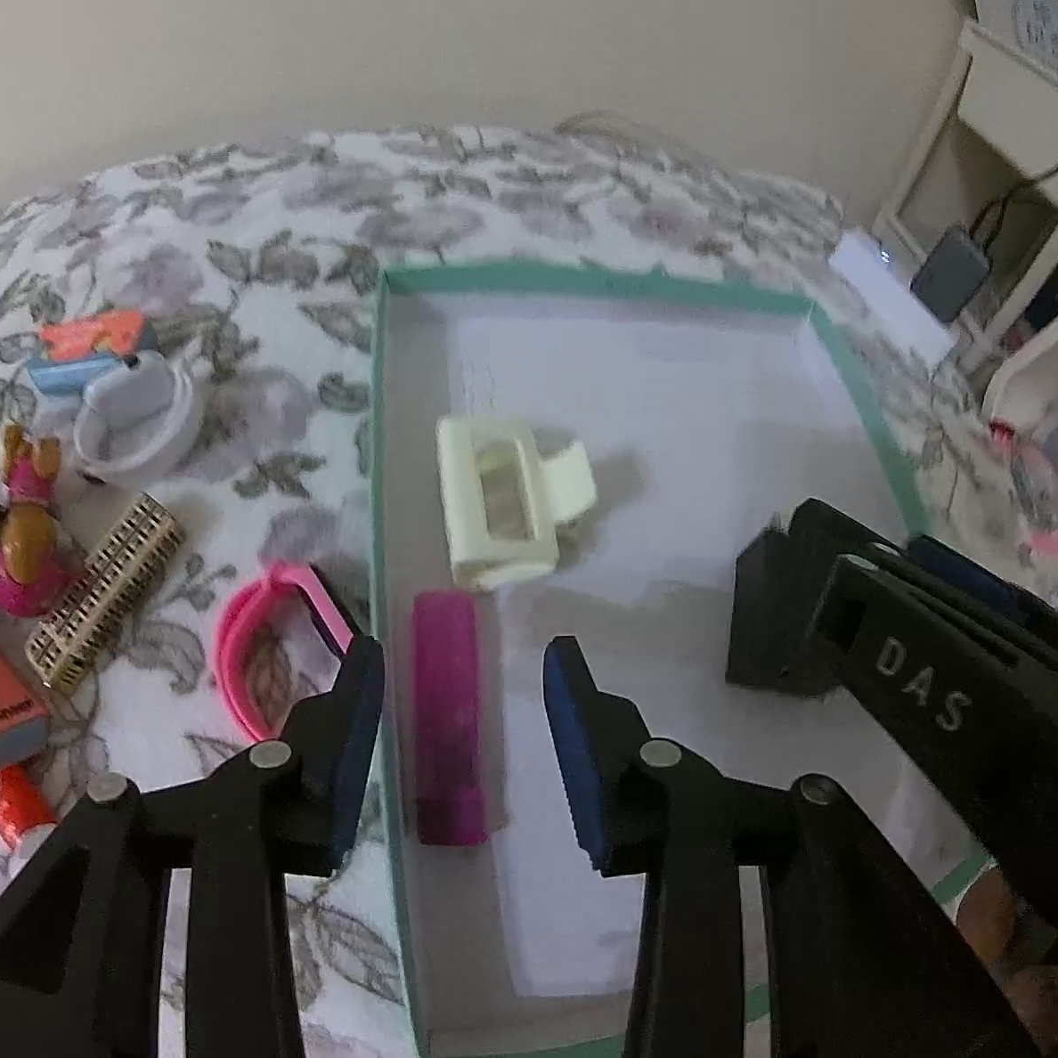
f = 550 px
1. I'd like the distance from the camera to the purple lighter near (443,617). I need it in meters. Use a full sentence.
The depth of the purple lighter near (443,617) is 0.17 m.
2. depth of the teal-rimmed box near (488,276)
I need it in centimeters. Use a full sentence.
The range from the camera to the teal-rimmed box near (488,276) is 23 cm.
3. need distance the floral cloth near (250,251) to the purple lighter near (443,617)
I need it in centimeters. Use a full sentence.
The floral cloth near (250,251) and the purple lighter near (443,617) sit about 23 cm from each other.
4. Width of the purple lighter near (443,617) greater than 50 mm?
nope
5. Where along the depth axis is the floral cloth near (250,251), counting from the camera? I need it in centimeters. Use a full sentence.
Relative to the camera, the floral cloth near (250,251) sits at a depth of 27 cm.
